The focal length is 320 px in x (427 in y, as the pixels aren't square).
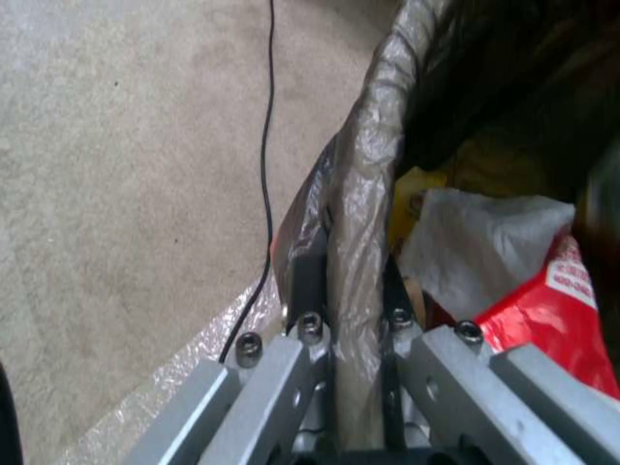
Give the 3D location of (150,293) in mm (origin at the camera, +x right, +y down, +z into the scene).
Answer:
(-200, 56, 401)

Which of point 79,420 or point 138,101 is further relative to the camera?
point 138,101

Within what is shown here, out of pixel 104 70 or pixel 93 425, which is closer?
pixel 93 425

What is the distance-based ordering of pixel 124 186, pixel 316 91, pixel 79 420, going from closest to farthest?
pixel 79 420 < pixel 124 186 < pixel 316 91

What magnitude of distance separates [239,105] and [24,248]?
13.14 inches

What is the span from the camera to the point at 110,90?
49.5 centimetres

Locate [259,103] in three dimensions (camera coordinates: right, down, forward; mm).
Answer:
(-86, -176, 560)

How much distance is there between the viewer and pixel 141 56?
20.93 inches

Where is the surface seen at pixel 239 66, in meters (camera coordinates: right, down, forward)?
(-0.124, -0.230, 0.574)

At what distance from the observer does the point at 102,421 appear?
1.128ft

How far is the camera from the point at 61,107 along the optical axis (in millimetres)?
468

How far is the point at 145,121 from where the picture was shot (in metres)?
0.489

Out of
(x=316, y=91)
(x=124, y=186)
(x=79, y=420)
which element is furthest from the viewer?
(x=316, y=91)

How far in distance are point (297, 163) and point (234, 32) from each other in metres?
0.245

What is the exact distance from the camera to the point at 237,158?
503 mm

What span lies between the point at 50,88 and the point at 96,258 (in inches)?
9.32

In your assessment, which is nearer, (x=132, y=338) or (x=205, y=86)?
(x=132, y=338)

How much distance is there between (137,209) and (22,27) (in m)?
0.327

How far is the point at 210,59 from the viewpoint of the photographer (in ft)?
1.843

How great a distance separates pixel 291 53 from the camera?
62.5 centimetres

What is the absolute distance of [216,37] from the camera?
0.584 metres

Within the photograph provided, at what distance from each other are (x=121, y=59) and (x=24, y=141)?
17.1 cm

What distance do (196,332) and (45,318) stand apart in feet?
0.569
